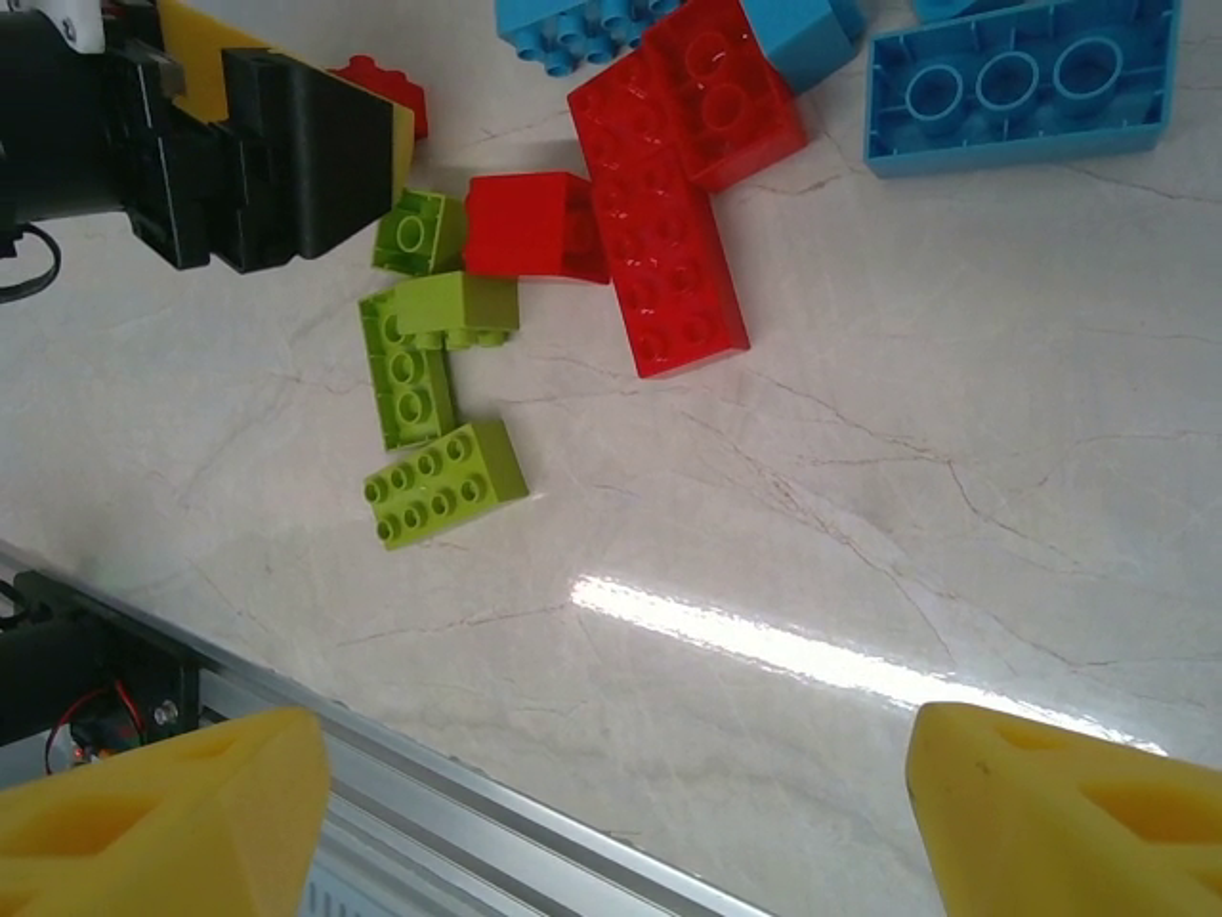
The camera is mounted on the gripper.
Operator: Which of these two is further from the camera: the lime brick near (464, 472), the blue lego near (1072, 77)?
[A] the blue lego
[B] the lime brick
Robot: [B] the lime brick
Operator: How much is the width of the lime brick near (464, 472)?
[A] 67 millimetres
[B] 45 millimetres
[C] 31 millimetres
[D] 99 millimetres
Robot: [C] 31 millimetres
